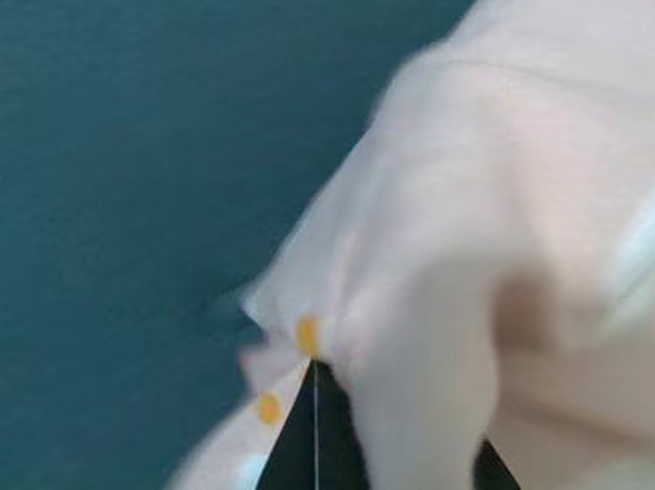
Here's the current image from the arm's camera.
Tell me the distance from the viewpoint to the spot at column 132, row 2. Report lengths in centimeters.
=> Approximately 22.2 centimeters.
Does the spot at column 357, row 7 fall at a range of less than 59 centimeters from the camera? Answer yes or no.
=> yes
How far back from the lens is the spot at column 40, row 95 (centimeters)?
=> About 21.7 centimeters from the camera.
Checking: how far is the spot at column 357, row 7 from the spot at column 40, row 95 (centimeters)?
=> ~12.5 centimeters
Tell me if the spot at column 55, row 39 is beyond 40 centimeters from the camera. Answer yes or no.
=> no
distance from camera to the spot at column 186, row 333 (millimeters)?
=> About 264 millimeters from the camera.
